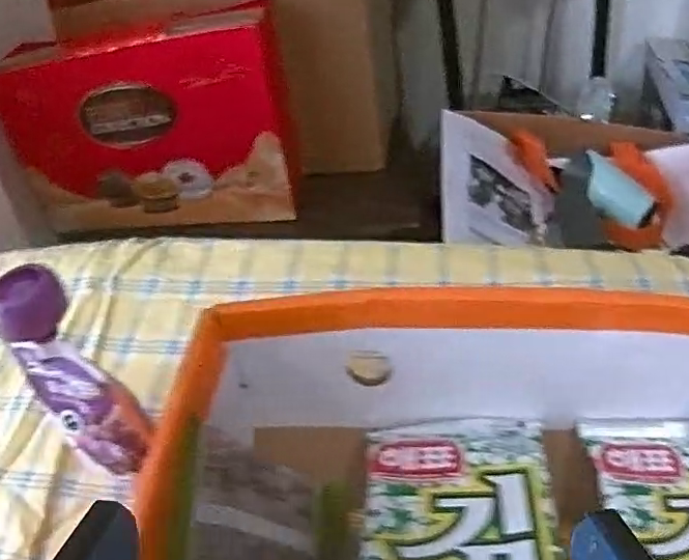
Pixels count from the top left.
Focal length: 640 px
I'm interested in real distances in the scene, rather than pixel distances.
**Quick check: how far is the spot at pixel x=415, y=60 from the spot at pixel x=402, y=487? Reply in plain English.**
Roughly 85.0 cm in a straight line.

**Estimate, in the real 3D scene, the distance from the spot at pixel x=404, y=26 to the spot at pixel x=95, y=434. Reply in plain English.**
Estimated: 84.1 cm.

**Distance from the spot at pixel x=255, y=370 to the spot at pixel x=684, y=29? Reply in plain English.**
Looks like 99.4 cm.

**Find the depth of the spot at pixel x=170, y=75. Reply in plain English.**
That's 60.0 cm.

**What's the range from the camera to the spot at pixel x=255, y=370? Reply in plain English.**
Estimated at 27.2 cm.

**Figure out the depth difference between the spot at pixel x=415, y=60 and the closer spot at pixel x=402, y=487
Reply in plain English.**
Roughly 72.9 cm.

